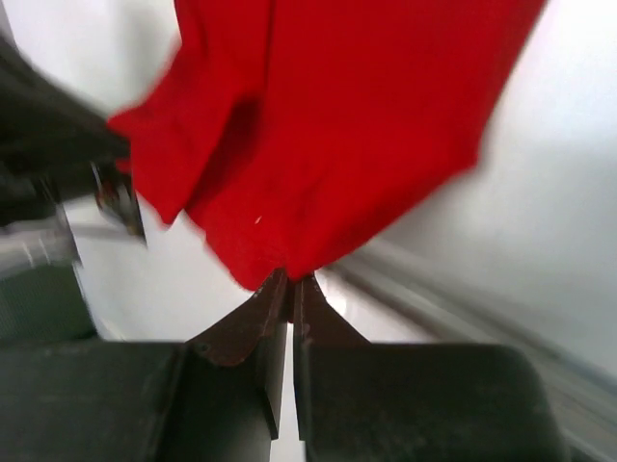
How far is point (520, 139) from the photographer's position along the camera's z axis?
143 millimetres

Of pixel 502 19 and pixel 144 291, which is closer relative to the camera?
pixel 502 19

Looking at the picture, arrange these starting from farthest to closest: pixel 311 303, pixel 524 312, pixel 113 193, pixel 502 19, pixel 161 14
pixel 113 193 → pixel 161 14 → pixel 524 312 → pixel 502 19 → pixel 311 303

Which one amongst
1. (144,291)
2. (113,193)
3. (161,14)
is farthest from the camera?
(144,291)

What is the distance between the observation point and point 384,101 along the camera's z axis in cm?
16.7

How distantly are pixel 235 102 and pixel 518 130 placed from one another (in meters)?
0.151

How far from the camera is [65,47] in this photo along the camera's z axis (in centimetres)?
40.4

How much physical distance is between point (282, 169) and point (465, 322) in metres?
0.128

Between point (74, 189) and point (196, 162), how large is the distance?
25.6cm

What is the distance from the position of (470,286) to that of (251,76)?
0.162m

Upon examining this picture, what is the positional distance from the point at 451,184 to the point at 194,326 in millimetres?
389

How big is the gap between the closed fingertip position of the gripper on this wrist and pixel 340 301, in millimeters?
110

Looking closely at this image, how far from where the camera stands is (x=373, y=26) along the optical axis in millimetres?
155

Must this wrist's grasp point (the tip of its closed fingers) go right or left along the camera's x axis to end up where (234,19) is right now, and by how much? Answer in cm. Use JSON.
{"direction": "left", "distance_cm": 3.4}

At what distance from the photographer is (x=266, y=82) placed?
20.6cm

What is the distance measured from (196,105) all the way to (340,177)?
0.377 feet

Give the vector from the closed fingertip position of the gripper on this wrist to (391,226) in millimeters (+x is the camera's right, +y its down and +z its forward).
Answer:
(50, -22, 51)

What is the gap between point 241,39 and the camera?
0.205 m

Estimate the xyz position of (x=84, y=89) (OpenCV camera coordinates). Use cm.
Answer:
(-24.8, -16.4, 41.3)

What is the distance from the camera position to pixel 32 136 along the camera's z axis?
0.814 feet

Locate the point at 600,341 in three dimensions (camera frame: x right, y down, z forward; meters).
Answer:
(0.119, 0.043, 0.152)

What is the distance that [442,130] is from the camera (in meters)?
0.154

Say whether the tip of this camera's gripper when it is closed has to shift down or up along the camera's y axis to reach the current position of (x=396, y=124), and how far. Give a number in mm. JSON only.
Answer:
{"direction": "up", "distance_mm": 67}

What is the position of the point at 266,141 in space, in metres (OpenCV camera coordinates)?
(-0.025, -0.056, 0.222)

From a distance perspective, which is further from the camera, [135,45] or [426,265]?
[135,45]

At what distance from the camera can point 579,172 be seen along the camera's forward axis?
134mm

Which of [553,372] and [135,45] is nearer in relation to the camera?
[553,372]
